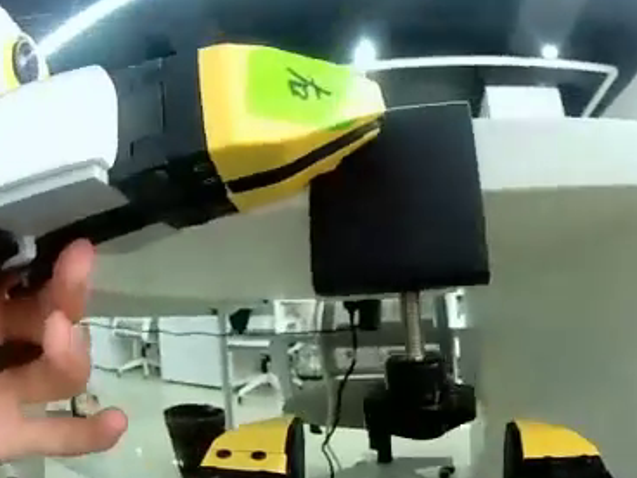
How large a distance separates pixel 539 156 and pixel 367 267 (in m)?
0.061

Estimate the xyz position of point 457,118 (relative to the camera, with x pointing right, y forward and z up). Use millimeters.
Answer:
(39, 96, 35)

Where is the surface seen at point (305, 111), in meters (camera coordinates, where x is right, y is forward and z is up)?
(-0.004, 0.077, 0.028)

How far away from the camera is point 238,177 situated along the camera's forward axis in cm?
8.5

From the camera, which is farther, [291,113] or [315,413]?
[315,413]

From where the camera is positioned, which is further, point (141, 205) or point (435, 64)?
point (435, 64)

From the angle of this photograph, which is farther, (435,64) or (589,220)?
(435,64)

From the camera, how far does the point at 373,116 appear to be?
3.52 inches

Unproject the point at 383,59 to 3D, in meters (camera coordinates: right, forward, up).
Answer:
(0.518, 3.012, 1.642)

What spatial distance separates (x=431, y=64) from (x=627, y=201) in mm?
3239

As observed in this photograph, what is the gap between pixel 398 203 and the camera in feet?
0.318

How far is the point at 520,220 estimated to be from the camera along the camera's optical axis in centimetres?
12.9

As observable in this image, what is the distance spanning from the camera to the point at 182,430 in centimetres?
113.7

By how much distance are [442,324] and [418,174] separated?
111.3cm

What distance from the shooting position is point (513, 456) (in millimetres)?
70

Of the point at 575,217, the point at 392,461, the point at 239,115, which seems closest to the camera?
the point at 239,115

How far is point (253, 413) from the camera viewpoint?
1940 millimetres

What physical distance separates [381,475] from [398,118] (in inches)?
45.34

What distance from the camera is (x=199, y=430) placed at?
3.767 feet

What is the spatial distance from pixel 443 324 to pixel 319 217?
43.79 inches

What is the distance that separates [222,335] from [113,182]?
113.2 cm

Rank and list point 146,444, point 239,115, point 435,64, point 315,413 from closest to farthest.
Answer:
1. point 239,115
2. point 315,413
3. point 146,444
4. point 435,64

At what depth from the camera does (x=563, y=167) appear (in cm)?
8.9
